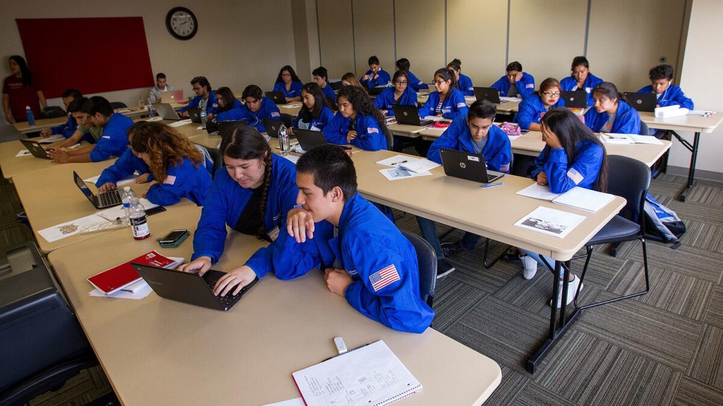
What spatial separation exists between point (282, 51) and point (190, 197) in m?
9.06

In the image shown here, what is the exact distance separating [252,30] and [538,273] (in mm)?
9454

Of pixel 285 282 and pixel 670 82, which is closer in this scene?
pixel 285 282

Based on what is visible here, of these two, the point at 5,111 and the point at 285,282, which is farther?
the point at 5,111

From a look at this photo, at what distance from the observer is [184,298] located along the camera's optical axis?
1521mm

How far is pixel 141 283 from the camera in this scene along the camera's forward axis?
1.67m

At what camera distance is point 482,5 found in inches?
276

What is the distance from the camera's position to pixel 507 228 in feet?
6.39

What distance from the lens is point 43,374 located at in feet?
4.75

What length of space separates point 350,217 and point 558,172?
1.41 m

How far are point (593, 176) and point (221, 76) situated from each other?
29.9 ft

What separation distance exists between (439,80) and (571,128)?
2454mm

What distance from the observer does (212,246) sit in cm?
184

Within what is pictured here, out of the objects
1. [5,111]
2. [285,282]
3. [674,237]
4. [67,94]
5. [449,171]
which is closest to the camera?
[285,282]

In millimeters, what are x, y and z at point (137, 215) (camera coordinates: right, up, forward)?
(-1120, -62, 2088)

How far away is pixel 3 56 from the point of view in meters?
7.14

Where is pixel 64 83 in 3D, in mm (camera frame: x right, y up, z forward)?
(-5600, 2252, 7859)

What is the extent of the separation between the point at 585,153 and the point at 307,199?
1.72m

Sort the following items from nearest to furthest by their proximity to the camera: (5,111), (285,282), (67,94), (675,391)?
(285,282)
(675,391)
(67,94)
(5,111)

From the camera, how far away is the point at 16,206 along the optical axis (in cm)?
501

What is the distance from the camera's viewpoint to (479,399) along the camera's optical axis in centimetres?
104

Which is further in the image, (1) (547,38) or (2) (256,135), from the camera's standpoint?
(1) (547,38)

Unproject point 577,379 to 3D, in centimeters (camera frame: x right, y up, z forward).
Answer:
(106, -86, 204)
